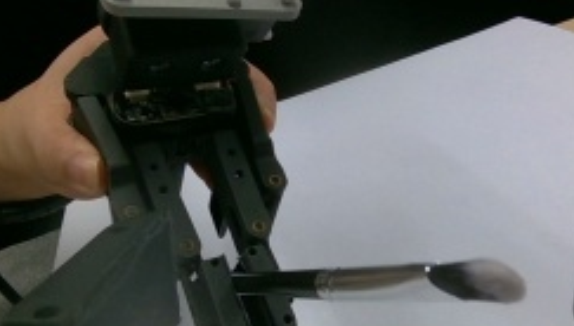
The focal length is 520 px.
[request] Compute the depth of the point at (535,107) in camera coordinates. In centimetres, please.
[reply] The depth of the point at (535,107) is 39.7 cm.
[request] Compute the depth of the point at (497,3) in camera coordinates. In centimetres, please.
[reply] The depth of the point at (497,3) is 101.5 cm.
[request] Compute the depth of the point at (367,322) in camera coordinates. In centimetres, please.
[reply] The depth of the point at (367,322) is 26.2 cm.
[request] Compute the depth of the point at (69,251) in camera coordinates. In centimetres, please.
[reply] The depth of the point at (69,251) is 39.2 cm.
[request] Compute the depth of the point at (431,95) in camera coordinates. In centimetres, please.
[reply] The depth of the point at (431,95) is 45.8 cm.
